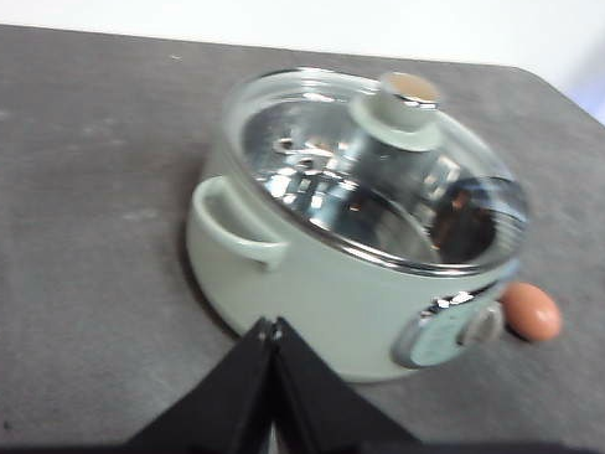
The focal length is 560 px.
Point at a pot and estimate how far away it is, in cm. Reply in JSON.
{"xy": [336, 284], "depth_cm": 34.1}
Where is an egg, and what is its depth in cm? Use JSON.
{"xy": [534, 313], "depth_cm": 50.3}
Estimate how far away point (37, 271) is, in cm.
42.3
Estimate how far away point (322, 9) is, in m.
0.853
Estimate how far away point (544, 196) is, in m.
0.733
